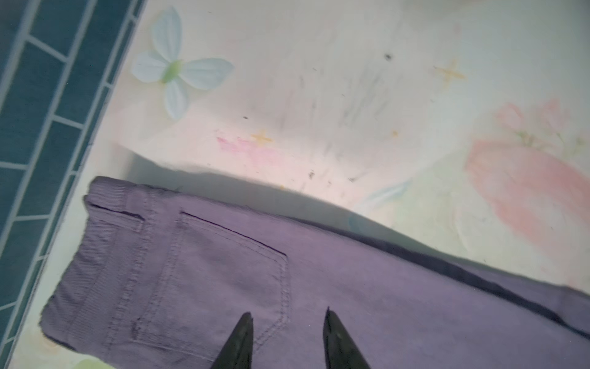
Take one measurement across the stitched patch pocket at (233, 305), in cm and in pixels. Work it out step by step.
True span ≈ 13.8 cm
Edge pixels: (160, 276), (282, 325)
Span in pixels = √((282 - 160)² + (325 - 276)²) = 131 px
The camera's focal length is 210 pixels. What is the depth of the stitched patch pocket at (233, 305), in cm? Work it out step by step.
Depth = focal length × true span / span in pixels = 210 × 13.8 / 131 = 22.1 cm
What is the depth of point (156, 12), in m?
0.231
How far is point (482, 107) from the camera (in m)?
0.201
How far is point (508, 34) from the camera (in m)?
0.199
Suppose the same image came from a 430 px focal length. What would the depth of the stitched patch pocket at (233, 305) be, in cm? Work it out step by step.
Depth = focal length × true span / span in pixels = 430 × 13.8 / 131 = 45.3 cm
